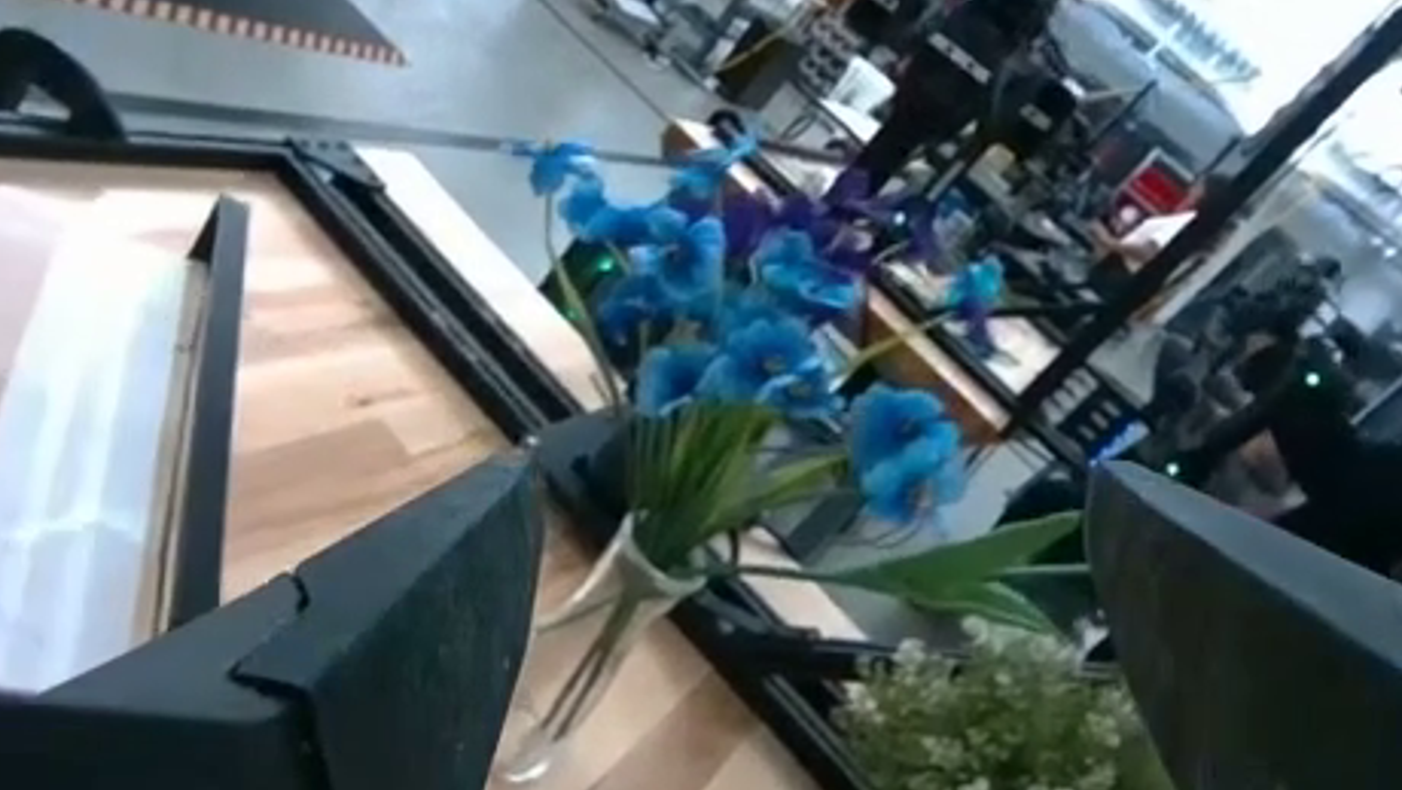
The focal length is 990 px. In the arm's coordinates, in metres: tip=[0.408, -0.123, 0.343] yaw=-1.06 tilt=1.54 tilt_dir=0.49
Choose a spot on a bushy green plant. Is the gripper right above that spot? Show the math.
Bushy green plant: at (1013, 770)
Spot straight below the gripper: below the image
Offset right in the image ≈ 0.288 m
Offset up in the image ≈ 0.260 m
Image right, in the arm's axes = (cos(yaw), sin(yaw)) = (cos(-1.06), sin(-1.06)) = (0.489, -0.872)
Image up, in the arm's axes = (-sin(yaw), cos(yaw)) = (0.872, 0.489)
Move = offset right * image right + offset up * image up = 0.288 * (0.489, -0.872) + 0.260 * (0.872, 0.489) = (0.368, -0.124) m
Goal = tip + move = (0.408, -0.123) + (0.368, -0.124) = (0.776, -0.247) m
Length of the move = sqrt(0.368^2 + (-0.124)^2) = 0.388 m
Lined up (within 0.02 m)? 0.388 >= 0.02, so no
